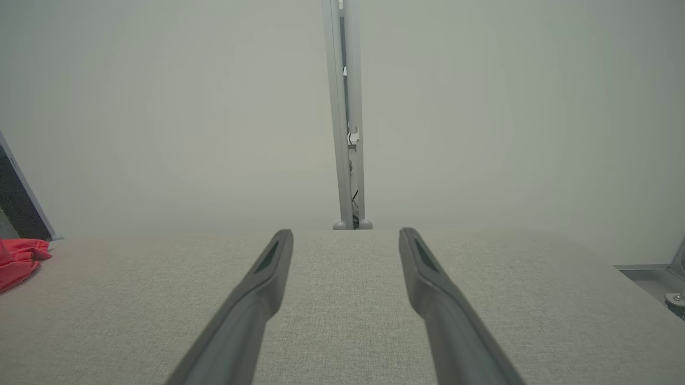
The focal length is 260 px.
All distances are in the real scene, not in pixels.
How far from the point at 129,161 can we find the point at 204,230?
27.8 centimetres

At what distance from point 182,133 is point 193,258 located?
453mm

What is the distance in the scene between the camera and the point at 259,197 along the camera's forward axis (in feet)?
2.489

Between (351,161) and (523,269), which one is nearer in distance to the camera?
(523,269)

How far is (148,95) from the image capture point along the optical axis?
25.90 inches

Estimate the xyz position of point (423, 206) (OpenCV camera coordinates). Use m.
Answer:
(0.230, -0.025, 0.744)

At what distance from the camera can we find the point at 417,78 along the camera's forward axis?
0.611 meters

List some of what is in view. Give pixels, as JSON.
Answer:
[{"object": "garment", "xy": [19, 259]}]

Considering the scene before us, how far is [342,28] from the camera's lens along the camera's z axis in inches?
23.22

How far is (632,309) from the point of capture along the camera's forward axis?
0.873 ft

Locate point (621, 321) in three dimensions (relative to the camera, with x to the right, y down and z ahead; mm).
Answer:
(282, 107, 251)

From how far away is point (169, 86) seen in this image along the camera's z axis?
2.126 ft

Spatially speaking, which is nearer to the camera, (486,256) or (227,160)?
(486,256)

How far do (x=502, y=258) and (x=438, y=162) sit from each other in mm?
383

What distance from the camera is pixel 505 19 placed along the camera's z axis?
54.4cm

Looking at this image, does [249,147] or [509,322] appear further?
[249,147]

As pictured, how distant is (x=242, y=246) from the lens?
0.431 m

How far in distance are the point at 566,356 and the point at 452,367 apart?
9.76 inches
